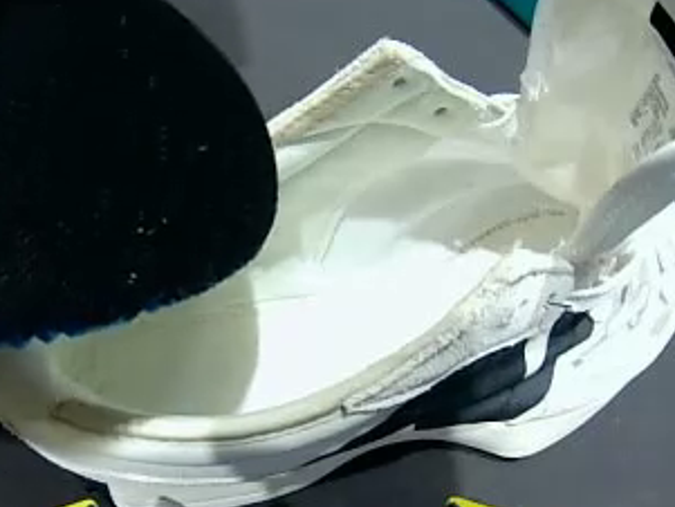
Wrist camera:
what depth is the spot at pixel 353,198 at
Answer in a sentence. In camera coordinates, the spot at pixel 353,198 has a depth of 14.6 cm.
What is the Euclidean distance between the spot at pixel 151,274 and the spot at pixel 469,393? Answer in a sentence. distance from the spot at pixel 151,274 to the spot at pixel 469,393 is roughly 9.7 cm
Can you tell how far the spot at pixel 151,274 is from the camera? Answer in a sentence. In this image, the depth of the spot at pixel 151,274 is roughly 6.1 cm.
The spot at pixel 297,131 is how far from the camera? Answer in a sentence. By my estimate, the spot at pixel 297,131 is 11.7 cm from the camera.
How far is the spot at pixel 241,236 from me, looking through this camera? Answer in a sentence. From the viewpoint of this photo, the spot at pixel 241,236 is 7.8 cm away.
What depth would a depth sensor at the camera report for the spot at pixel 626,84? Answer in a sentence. The spot at pixel 626,84 lies at roughly 9.6 cm from the camera.
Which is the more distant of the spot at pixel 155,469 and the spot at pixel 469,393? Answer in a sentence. Of the spot at pixel 155,469 and the spot at pixel 469,393, the one farther from the camera is the spot at pixel 469,393.
